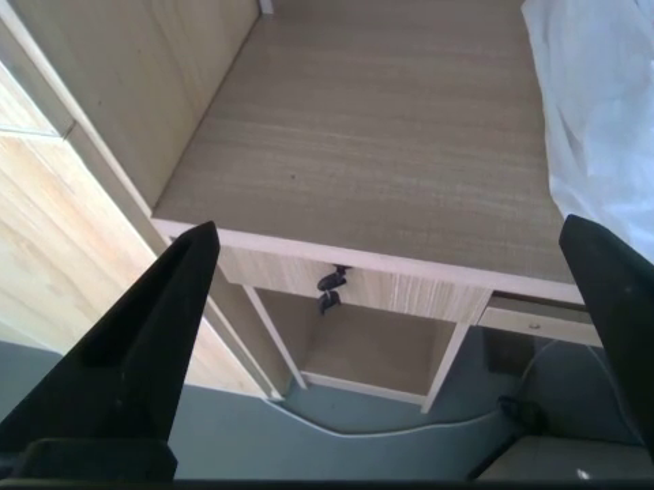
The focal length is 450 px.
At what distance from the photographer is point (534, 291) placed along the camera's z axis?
1.173 ft

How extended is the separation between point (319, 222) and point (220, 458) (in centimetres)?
76.0

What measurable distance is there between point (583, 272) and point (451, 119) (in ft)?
1.143

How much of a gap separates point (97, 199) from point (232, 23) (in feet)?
0.812

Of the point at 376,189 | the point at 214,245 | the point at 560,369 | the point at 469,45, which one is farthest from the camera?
the point at 560,369

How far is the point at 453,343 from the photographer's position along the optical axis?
1.906 feet

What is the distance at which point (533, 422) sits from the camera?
90.8 cm

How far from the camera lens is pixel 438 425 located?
929mm

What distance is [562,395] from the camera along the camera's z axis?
93.5 centimetres

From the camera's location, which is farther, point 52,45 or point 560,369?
point 560,369

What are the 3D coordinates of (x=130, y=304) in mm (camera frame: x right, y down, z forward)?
(-41, 12, 93)

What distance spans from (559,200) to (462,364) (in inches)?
28.22

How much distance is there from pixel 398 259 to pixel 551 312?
0.178 m

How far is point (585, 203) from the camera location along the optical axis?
13.15 inches

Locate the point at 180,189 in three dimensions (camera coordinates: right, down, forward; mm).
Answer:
(-134, -51, 414)

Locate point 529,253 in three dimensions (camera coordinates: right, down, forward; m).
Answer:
(0.165, 0.007, 0.352)

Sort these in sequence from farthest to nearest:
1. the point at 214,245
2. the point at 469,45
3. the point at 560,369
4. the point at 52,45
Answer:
the point at 560,369
the point at 469,45
the point at 52,45
the point at 214,245

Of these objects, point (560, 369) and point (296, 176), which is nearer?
point (296, 176)

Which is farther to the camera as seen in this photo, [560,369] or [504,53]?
[560,369]

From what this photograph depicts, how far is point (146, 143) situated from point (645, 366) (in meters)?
0.380

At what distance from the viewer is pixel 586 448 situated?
0.870 metres

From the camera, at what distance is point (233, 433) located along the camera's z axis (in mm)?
961

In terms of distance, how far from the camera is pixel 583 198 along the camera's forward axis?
334 millimetres
